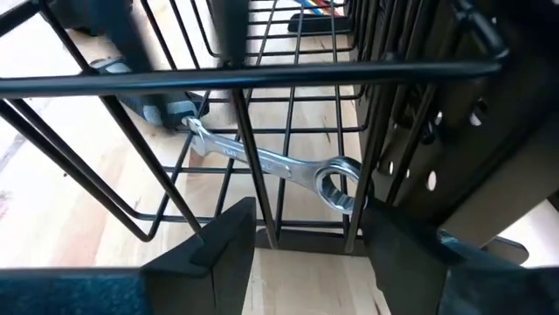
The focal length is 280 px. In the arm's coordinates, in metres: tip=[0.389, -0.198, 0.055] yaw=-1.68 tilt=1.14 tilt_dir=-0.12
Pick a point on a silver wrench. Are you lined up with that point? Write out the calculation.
Silver wrench: pixel (278, 166)
Where the gripper would land, going straight down: (298, 270)
Gap right in the image ≈ -0.012 m
Gap up in the image ≈ 0.018 m
Image right, in the arm's axes = (cos(yaw), sin(yaw)) = (cos(-1.68), sin(-1.68)) = (-0.109, -0.994)
Image up, in the arm's axes = (-sin(yaw), cos(yaw)) = (0.994, -0.109)
Move = gap right · image right + gap up · image up = -0.012 · (-0.109, -0.994) + 0.018 · (0.994, -0.109) = (0.019, 0.010) m
Goal = tip + move = (0.389, -0.198) + (0.019, 0.010) = (0.408, -0.188) m
Distance to move = √(0.019² + 0.010²) = 0.021 m
Lined up (within 0.02 m)? 0.021 ≥ 0.02, so no
